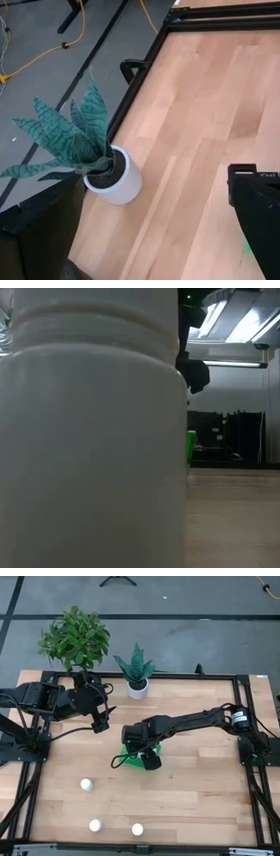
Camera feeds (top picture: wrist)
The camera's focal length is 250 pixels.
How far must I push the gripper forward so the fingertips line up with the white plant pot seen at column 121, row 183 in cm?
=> approximately 28.9 centimetres
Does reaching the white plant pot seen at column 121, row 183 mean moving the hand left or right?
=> left
